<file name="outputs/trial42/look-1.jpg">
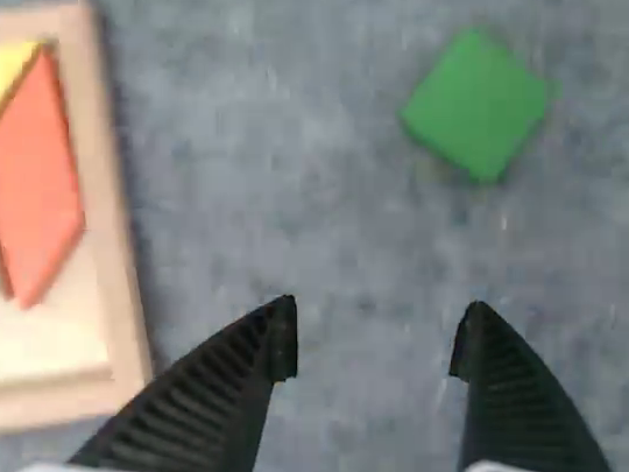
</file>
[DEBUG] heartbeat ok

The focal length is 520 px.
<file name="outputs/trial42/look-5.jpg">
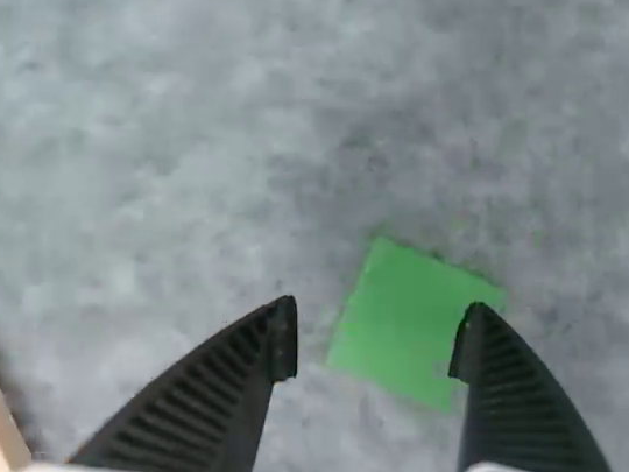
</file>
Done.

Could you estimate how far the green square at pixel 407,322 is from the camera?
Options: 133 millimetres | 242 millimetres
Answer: 133 millimetres
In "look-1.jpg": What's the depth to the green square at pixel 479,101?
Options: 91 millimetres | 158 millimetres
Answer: 158 millimetres
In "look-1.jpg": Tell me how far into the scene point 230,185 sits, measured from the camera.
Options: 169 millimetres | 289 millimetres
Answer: 169 millimetres
